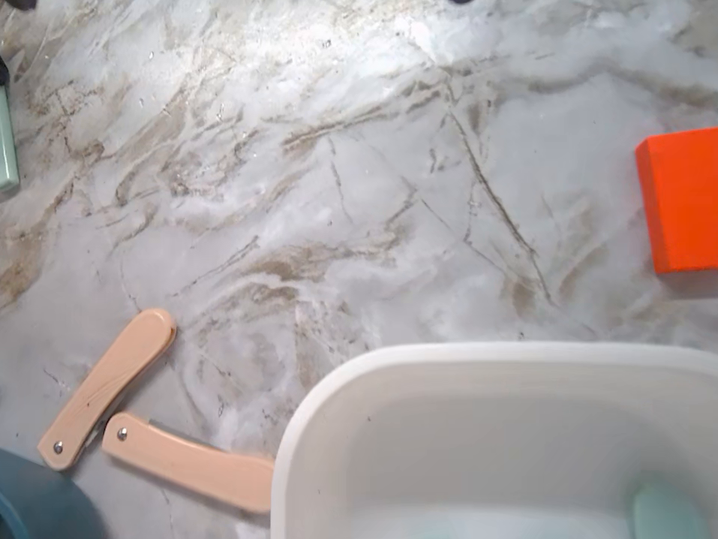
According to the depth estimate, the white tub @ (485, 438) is 0.23 metres from the camera.
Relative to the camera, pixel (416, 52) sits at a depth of 0.26 metres.
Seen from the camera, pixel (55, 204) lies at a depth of 0.26 metres.
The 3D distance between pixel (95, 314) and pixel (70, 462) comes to 0.07 metres.
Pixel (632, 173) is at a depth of 0.24 metres.
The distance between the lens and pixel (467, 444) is 0.23 metres.
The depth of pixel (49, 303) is 0.26 metres.
